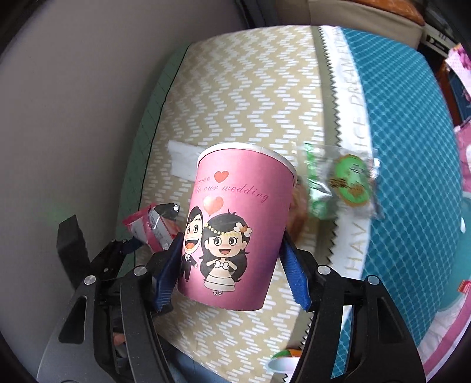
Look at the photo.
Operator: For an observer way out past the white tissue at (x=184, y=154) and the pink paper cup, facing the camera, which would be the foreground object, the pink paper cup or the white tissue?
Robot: the white tissue
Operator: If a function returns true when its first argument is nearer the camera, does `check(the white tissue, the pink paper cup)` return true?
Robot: no
